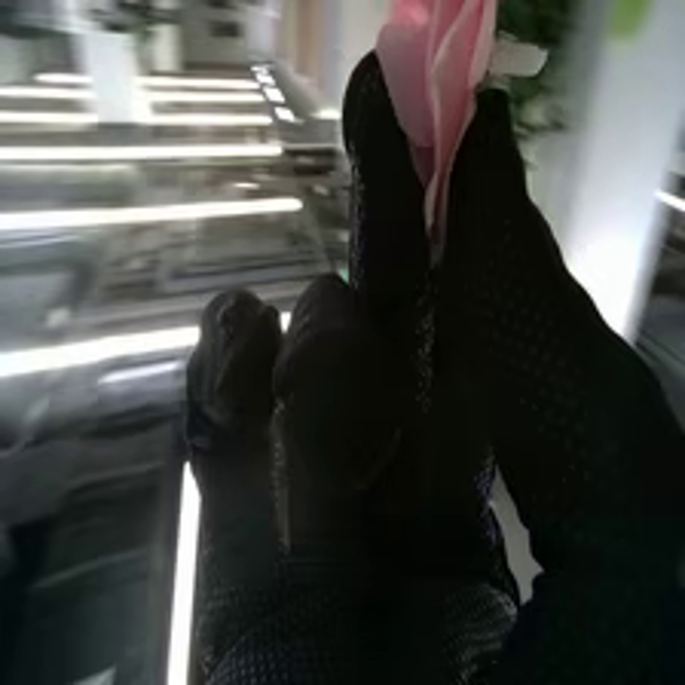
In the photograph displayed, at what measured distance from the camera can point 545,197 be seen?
2556 millimetres

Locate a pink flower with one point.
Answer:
[435, 93]

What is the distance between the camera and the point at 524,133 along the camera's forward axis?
2.50 meters
